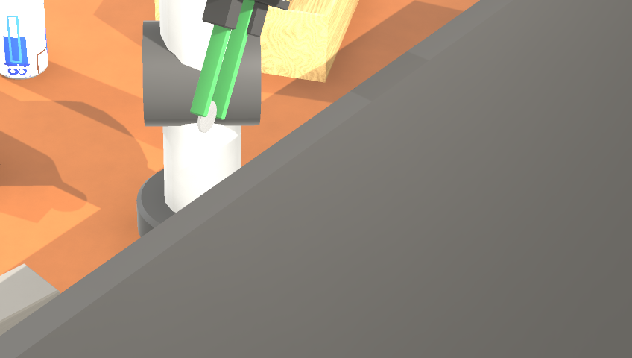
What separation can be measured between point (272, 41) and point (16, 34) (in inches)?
9.96

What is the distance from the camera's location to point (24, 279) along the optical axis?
47.89 inches

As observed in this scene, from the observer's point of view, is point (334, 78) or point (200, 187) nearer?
point (200, 187)

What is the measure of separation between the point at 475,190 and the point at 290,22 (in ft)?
1.043

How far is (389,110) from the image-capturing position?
1.111m

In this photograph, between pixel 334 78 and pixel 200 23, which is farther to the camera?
pixel 334 78

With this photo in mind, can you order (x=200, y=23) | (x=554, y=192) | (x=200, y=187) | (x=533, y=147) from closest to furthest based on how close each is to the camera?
(x=200, y=23)
(x=200, y=187)
(x=533, y=147)
(x=554, y=192)

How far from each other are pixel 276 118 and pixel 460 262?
0.265m

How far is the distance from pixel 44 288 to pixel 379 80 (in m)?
0.322

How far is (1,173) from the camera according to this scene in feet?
4.598

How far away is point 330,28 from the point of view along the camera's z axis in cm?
152.9

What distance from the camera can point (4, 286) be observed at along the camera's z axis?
1.209 m

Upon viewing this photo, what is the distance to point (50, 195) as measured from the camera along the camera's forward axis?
4.520 ft

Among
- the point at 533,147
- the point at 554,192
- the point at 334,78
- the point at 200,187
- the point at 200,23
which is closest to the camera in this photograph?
the point at 200,23

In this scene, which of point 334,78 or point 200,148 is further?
point 334,78

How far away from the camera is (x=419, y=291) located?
4.216ft

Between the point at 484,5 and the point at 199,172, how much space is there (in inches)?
10.80

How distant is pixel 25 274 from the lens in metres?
1.222

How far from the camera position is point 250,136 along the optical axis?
1.467 metres

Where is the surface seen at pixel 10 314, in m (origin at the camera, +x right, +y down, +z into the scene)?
(-0.237, 0.105, 1.182)

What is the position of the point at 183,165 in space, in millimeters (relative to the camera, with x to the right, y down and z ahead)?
(-110, -12, 1271)

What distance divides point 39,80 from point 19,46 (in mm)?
45

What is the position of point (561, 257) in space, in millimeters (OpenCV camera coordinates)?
(250, 80, 1549)
